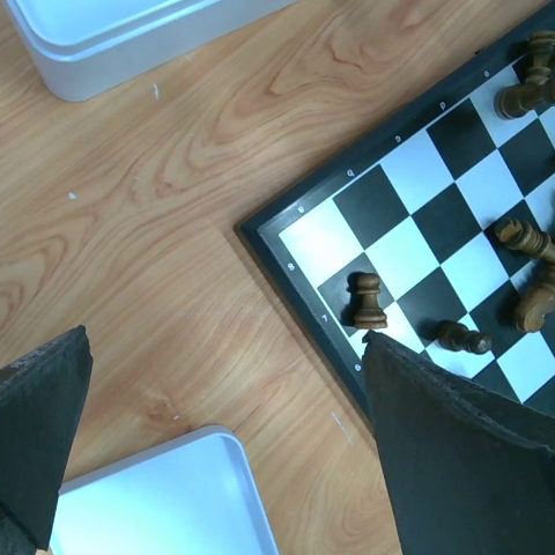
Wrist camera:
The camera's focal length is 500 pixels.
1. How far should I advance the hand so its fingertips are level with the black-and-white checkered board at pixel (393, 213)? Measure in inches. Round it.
4 inches
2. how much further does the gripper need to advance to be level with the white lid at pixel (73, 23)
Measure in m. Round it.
0.10 meters
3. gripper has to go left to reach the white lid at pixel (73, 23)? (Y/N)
Y
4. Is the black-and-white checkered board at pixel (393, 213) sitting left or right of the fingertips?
right
